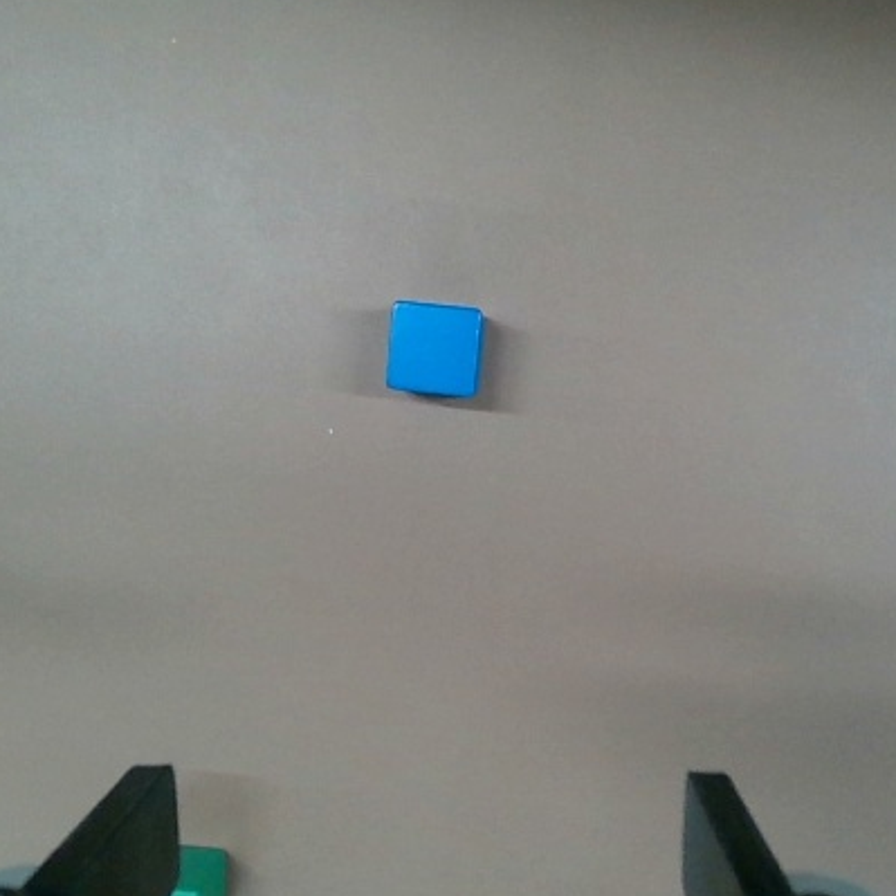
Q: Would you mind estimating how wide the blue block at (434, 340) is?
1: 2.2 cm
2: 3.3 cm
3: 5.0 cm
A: 3
